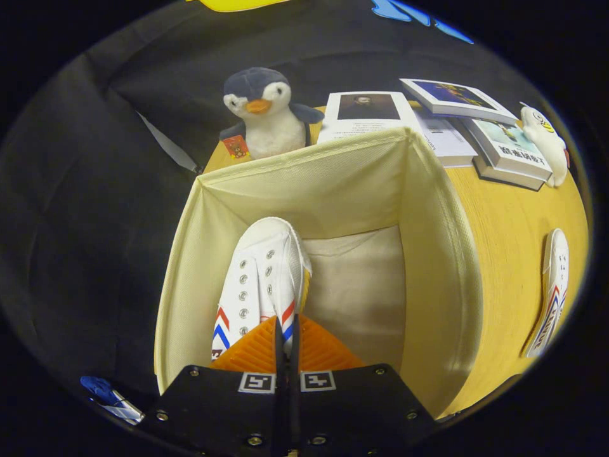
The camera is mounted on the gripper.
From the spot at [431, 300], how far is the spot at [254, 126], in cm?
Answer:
My estimate is 34.7cm.
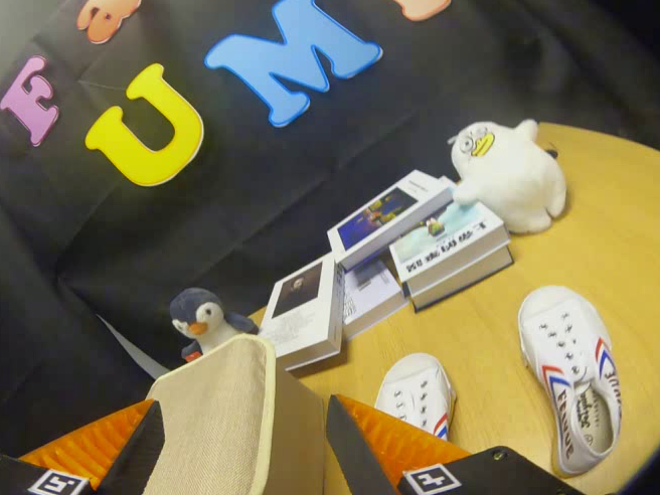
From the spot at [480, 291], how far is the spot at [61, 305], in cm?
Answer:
My estimate is 117.1cm.
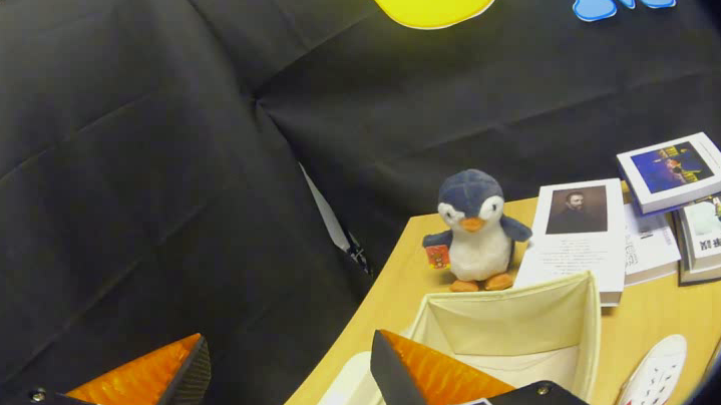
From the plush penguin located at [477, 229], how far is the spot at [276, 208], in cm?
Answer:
My estimate is 61.5cm.
